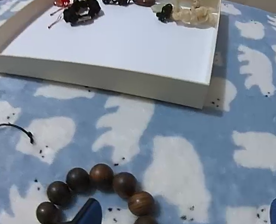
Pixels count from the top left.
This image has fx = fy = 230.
Ranking the spot at (x=159, y=33) and the tray @ (x=95, y=76) by depth, the farther comes out as the spot at (x=159, y=33).
In the real scene, the tray @ (x=95, y=76) and the spot at (x=11, y=206) are separated by 14.8cm, point to point.
The extra depth of the spot at (x=241, y=57) over the spot at (x=82, y=176) is 10.8cm.
Relative to the spot at (x=11, y=206), the spot at (x=45, y=59) is further back by 6.5cm.
